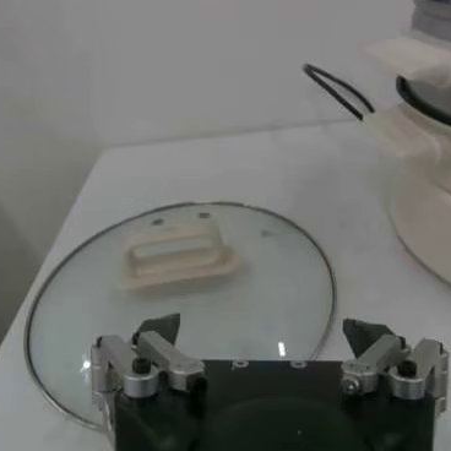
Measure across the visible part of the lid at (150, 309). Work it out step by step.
True span: about 28.4 cm
Opposite edges: (25, 349), (323, 256)
Span in the image = sqrt((323 - 25)^2 + (349 - 256)^2) = 312 px
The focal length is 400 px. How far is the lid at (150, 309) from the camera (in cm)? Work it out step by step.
Distance from the camera = focal length * true span / span in the image = 400 * 28.4 / 312 = 36.4 cm
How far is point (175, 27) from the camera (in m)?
0.556
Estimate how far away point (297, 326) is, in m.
0.340
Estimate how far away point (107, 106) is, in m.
0.615
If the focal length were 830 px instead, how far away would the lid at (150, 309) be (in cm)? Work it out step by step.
Distance from the camera = focal length * true span / span in the image = 830 * 28.4 / 312 = 75.6 cm
